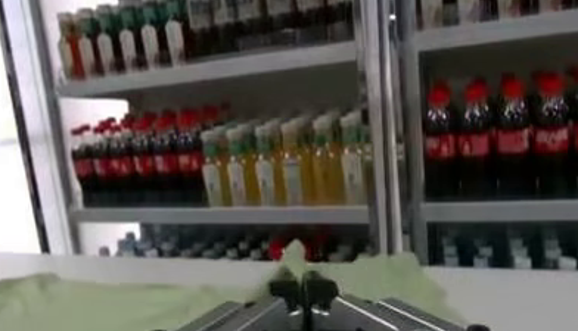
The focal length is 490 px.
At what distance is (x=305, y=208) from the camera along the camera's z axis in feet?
3.670

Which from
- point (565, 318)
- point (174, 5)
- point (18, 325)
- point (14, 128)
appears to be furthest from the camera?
point (14, 128)

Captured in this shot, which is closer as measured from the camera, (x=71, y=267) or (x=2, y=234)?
(x=71, y=267)

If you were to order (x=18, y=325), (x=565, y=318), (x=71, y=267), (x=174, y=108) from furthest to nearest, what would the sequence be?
(x=174, y=108) → (x=71, y=267) → (x=18, y=325) → (x=565, y=318)

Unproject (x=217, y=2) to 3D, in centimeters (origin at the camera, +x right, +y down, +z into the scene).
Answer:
(-17.2, -39.1, 118.3)

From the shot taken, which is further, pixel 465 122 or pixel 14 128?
pixel 14 128

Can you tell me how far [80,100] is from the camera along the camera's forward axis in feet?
7.105

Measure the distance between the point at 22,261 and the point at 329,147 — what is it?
65.7 cm

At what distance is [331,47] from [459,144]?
1.106ft

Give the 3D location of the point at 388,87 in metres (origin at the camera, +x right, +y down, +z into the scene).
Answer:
(0.188, -0.147, 0.928)

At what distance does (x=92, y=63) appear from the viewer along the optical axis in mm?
1351

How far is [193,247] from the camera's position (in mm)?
1400

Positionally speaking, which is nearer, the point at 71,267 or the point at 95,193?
the point at 71,267

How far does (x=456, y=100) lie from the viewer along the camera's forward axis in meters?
1.072

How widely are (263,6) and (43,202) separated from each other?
1721mm

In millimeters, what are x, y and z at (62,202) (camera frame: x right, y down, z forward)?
(-1051, 172, 2259)

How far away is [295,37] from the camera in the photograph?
3.748ft

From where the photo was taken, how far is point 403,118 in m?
1.016

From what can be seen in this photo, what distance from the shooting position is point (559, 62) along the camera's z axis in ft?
3.896

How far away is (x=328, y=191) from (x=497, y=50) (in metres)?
0.557

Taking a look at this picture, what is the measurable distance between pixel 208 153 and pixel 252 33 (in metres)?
0.313

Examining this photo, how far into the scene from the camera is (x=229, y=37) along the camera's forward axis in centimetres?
120.0

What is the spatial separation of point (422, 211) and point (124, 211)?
0.782 m
